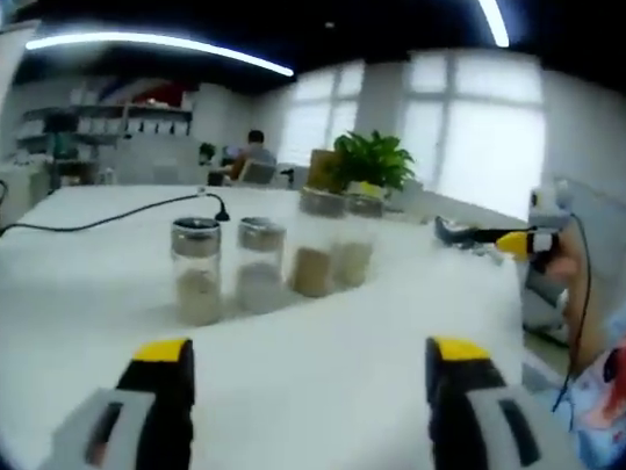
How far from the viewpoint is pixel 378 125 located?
109.40 inches

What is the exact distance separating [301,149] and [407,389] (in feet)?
13.374

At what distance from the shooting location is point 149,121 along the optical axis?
11.813 feet

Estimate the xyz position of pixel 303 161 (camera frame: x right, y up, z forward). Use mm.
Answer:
(-153, 1210, 3885)

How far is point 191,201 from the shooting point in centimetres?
68.9

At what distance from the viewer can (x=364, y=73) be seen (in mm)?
2826

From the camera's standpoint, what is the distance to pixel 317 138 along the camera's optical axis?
3623mm

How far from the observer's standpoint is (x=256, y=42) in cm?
281.8

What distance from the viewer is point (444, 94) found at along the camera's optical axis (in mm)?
2081

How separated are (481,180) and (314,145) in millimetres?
2558

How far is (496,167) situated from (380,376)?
2.491 m

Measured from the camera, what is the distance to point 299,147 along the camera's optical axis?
12.997ft

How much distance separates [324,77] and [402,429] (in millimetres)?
4306

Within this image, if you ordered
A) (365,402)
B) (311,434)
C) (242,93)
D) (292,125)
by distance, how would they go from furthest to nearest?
(242,93) > (292,125) > (365,402) > (311,434)

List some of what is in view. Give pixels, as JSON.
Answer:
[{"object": "black cable", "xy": [93, 225]}]

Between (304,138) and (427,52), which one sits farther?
(304,138)

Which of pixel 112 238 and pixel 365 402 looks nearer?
pixel 365 402

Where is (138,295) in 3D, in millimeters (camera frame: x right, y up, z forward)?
(-184, -64, 202)
